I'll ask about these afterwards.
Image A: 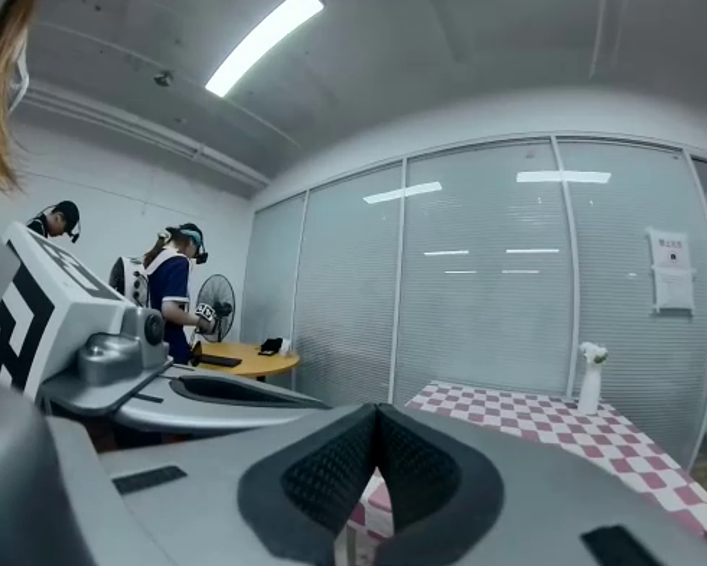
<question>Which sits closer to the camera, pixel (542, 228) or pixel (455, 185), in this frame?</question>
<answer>Pixel (542, 228).</answer>
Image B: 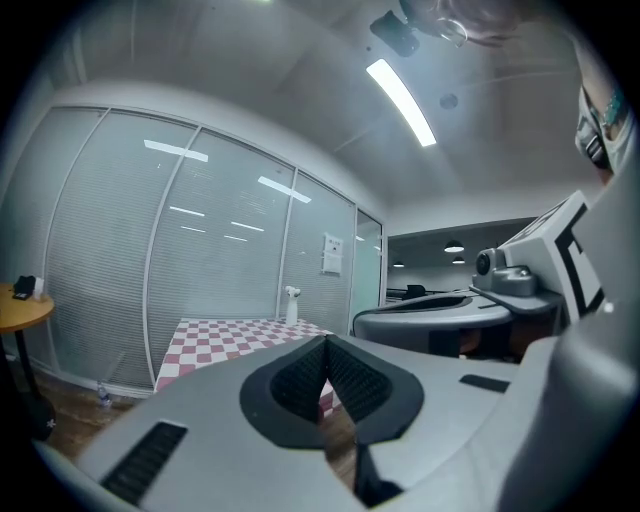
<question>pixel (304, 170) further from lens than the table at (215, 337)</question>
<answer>Yes.</answer>
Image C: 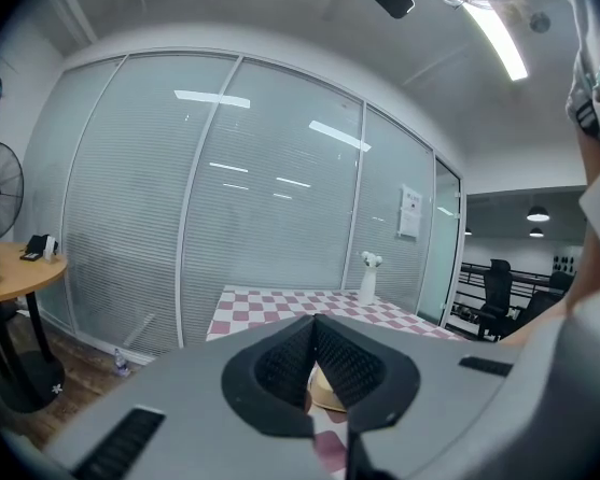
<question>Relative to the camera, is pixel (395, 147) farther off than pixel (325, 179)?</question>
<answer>Yes.</answer>
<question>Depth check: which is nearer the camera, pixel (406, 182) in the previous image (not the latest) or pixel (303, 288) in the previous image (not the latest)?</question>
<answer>Pixel (303, 288) in the previous image (not the latest).</answer>
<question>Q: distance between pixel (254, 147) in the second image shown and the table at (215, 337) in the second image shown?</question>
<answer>Approx. 5.4 feet.</answer>
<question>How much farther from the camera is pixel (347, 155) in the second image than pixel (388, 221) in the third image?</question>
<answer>3.1 feet.</answer>
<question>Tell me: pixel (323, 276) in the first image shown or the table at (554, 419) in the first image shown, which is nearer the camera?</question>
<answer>The table at (554, 419) in the first image shown.</answer>
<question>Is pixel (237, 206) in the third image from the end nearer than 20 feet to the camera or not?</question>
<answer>Yes.</answer>
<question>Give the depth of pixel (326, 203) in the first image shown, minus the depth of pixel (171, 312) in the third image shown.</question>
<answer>4.0 feet.</answer>
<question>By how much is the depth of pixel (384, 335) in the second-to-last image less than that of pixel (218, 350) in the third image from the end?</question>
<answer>5.1 feet.</answer>
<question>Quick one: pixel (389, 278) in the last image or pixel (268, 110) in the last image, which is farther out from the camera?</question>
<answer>Pixel (389, 278) in the last image.</answer>
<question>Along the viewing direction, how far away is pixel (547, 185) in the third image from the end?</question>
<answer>Approx. 3.1 feet.</answer>
